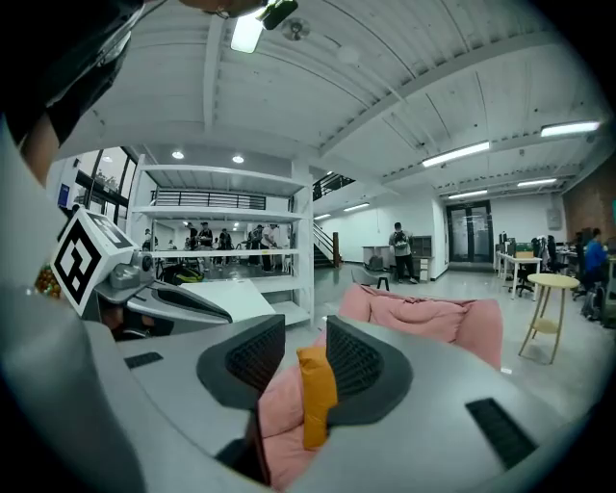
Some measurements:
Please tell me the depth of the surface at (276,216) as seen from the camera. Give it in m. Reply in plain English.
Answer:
The depth is 1.64 metres.
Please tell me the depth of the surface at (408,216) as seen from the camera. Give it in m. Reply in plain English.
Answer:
The depth is 3.93 metres.
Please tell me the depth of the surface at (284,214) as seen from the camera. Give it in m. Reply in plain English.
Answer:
The depth is 1.63 metres.
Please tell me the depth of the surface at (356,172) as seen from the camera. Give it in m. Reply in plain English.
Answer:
The depth is 3.07 metres.
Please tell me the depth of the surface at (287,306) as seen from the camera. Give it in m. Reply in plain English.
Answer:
The depth is 2.04 metres.
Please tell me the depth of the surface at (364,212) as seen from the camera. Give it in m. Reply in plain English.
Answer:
The depth is 5.32 metres.
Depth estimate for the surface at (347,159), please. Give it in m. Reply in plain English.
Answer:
The depth is 2.84 metres.
